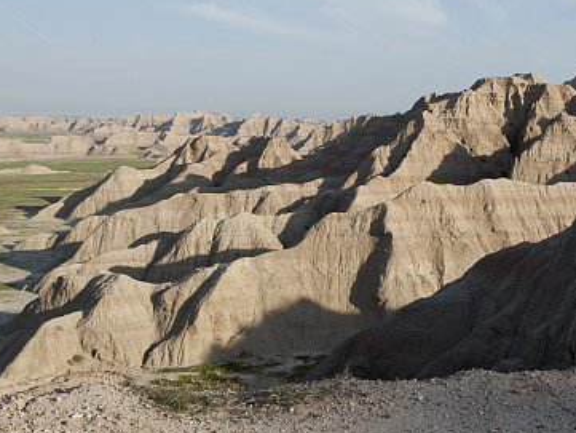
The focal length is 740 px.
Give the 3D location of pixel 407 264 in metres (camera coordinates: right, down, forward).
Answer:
(5.47, 2.18, 33.32)

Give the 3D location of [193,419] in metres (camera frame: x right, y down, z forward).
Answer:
(-0.61, 1.36, 5.19)

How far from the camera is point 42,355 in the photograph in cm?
2989

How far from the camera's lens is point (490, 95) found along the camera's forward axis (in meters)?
56.4

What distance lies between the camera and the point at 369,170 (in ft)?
171

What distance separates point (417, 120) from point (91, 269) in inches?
1043

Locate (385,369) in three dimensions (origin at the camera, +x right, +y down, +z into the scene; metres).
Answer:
(3.13, 4.89, 23.52)

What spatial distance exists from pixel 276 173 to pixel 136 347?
3456cm

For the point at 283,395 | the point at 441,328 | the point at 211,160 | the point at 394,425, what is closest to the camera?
the point at 394,425

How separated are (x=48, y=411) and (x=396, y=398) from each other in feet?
7.64

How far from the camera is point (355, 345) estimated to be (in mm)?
24709

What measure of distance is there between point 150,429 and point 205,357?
2593cm

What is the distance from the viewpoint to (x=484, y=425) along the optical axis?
4535 millimetres

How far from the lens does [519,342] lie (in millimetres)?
19576

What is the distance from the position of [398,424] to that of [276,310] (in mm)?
27578

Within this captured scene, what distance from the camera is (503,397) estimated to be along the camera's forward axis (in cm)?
505

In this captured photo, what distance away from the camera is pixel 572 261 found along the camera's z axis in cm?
1999

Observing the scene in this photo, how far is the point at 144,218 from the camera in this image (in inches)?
2157

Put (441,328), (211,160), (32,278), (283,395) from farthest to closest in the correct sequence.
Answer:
(211,160) → (32,278) → (441,328) → (283,395)

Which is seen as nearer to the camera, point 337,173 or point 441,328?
point 441,328

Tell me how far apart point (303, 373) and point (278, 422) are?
23.9 meters

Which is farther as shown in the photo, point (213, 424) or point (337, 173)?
point (337, 173)

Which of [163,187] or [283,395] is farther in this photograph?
[163,187]
